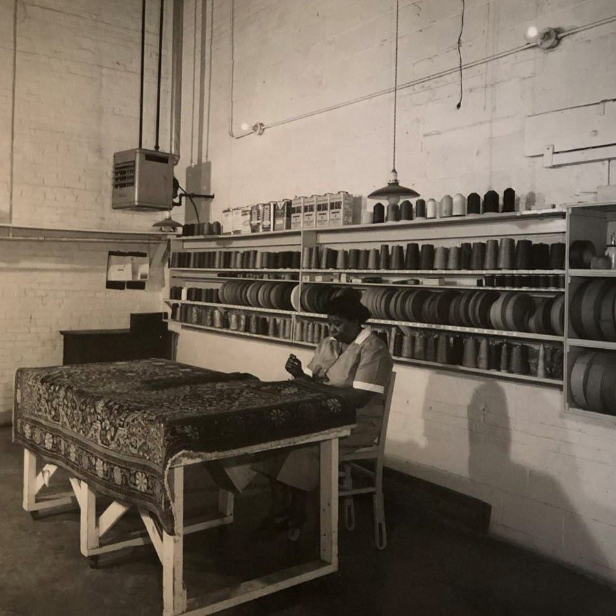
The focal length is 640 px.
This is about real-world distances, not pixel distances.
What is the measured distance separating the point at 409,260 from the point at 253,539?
2169 millimetres

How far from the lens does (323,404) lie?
3.23 m

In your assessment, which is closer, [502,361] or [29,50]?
[502,361]

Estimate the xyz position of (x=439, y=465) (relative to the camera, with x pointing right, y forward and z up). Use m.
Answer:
(0.93, 4.52, -1.11)

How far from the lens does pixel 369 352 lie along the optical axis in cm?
377

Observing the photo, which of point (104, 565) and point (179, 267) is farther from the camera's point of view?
point (179, 267)

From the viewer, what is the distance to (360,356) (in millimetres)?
3842

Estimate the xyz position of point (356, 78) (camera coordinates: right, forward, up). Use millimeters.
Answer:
(414, 5422, 1938)

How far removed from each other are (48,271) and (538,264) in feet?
17.4

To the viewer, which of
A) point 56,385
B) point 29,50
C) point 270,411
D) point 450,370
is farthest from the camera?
point 29,50

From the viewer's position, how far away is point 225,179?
7.09 metres

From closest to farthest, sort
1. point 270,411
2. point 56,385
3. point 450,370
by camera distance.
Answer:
point 270,411 → point 56,385 → point 450,370

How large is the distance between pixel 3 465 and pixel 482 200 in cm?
432

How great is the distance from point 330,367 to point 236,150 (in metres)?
3.62

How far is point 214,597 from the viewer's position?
296 centimetres

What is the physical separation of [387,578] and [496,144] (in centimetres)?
283

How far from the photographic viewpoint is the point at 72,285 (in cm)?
721

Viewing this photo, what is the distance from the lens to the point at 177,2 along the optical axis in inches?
303

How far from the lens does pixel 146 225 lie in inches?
304

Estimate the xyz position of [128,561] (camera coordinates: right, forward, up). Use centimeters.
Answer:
(-99, 354, -140)

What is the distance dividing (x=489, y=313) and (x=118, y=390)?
228 centimetres

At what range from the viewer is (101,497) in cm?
439

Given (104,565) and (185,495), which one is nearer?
(104,565)
